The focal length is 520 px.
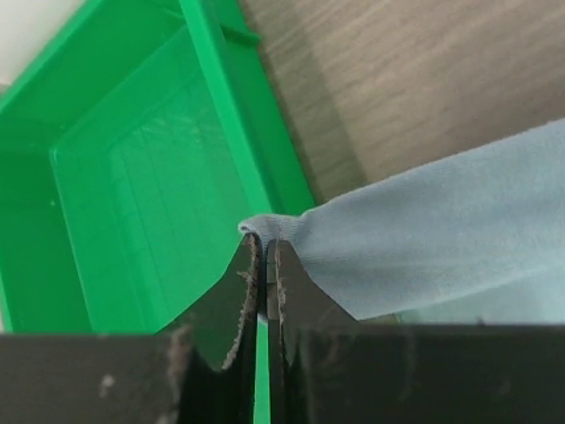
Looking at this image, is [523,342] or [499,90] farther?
[499,90]

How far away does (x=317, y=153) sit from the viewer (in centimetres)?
27.8

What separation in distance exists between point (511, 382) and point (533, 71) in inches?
8.48

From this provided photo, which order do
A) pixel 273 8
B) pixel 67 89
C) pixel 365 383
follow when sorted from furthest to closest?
pixel 67 89, pixel 273 8, pixel 365 383

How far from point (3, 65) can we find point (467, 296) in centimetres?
35.1

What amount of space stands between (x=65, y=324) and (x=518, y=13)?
0.35m

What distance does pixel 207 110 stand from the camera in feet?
1.05

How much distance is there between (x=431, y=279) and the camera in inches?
8.82

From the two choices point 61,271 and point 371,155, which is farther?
point 61,271

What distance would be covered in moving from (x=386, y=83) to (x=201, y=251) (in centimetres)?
15.4

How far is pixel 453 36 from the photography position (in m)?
0.23

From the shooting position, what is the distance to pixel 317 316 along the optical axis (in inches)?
3.57

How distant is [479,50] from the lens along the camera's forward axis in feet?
0.74

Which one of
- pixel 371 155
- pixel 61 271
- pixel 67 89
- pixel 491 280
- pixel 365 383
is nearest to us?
pixel 365 383

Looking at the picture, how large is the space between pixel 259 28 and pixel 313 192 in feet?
0.34

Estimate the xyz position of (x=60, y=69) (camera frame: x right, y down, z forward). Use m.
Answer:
(-0.145, -0.093, 0.330)

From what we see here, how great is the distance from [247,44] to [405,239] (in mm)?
141

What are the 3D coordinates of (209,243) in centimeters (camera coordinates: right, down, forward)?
(-4.6, 1.9, 32.4)

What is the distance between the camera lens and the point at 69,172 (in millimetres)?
409

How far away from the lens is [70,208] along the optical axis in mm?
409

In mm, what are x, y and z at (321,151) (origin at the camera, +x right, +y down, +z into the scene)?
(21, -33, 277)

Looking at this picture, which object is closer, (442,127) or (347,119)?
(442,127)

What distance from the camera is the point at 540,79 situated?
21.4 cm
